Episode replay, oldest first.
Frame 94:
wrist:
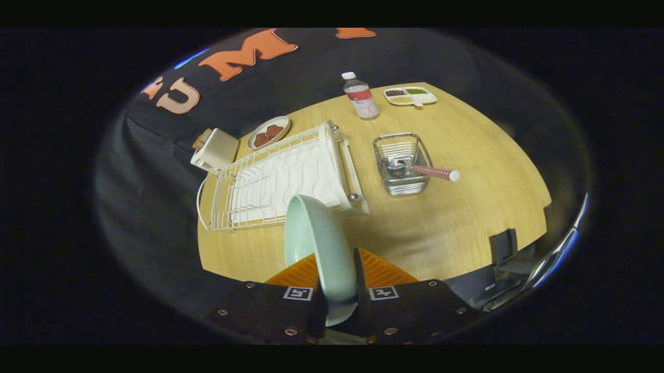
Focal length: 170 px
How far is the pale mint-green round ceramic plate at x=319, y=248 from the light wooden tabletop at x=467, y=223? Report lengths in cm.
27.8
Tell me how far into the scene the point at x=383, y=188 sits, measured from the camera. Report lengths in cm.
32.8
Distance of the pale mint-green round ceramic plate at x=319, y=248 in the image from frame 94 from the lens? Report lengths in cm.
9.9
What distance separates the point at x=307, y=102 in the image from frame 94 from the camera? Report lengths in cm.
57.1
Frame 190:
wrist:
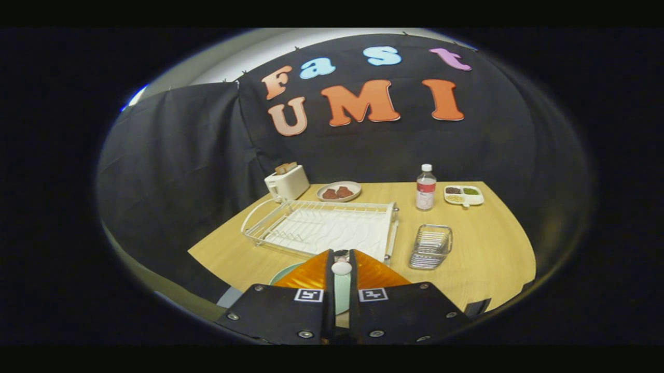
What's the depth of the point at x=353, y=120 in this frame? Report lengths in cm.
69.0
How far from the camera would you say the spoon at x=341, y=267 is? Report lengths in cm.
10.7
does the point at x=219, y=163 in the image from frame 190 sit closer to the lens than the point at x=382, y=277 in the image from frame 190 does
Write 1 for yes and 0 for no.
0
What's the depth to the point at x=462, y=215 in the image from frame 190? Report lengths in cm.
42.7
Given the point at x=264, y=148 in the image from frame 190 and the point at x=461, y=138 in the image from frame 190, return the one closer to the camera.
point at x=461, y=138 in the image from frame 190
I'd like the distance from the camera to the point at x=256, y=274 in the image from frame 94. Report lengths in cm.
35.3
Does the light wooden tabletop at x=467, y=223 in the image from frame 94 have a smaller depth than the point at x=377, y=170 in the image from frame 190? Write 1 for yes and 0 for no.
1
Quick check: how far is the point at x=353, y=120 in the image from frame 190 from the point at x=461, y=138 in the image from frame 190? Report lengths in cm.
48.8
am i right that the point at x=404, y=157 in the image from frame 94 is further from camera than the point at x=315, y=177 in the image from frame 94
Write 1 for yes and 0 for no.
0
